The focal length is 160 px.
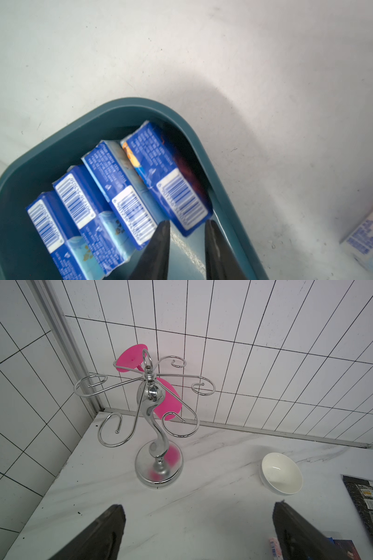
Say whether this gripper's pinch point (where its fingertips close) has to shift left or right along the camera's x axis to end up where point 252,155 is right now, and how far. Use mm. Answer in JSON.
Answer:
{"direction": "right", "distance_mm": 60}

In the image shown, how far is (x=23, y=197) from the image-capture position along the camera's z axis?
0.120 m

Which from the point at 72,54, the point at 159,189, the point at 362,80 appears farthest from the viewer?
the point at 72,54

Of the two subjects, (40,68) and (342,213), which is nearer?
(342,213)

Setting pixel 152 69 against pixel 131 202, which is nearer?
pixel 131 202

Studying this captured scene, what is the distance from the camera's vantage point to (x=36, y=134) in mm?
177

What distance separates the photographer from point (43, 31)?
179mm

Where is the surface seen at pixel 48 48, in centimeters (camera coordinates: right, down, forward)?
(-15.5, -9.6, 17.7)

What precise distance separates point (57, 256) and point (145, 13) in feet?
0.691

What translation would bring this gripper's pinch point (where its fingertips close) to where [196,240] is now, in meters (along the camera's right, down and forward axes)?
(0.008, 0.040, 0.056)

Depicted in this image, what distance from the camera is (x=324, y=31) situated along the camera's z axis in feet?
0.455

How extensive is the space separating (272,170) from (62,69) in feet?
0.783

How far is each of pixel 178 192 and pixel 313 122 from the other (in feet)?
0.429

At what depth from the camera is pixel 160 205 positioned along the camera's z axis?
110mm

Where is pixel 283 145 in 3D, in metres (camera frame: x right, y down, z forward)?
(0.088, 0.005, 0.141)

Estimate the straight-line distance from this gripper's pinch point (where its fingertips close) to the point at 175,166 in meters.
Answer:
0.037

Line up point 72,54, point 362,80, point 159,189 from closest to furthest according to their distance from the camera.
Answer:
point 159,189 → point 362,80 → point 72,54

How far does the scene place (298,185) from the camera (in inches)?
5.50

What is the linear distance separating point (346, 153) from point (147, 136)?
6.63 inches

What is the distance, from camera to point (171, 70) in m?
0.156

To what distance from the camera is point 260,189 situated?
0.144m

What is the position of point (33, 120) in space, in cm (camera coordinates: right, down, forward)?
(-17.2, -2.1, 17.7)

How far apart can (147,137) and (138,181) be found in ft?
0.099

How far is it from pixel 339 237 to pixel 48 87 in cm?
32.0

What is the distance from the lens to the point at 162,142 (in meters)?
0.110

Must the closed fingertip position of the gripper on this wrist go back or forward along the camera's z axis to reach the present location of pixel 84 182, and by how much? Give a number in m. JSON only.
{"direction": "forward", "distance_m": 0.019}

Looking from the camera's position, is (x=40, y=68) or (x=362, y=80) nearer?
(x=362, y=80)
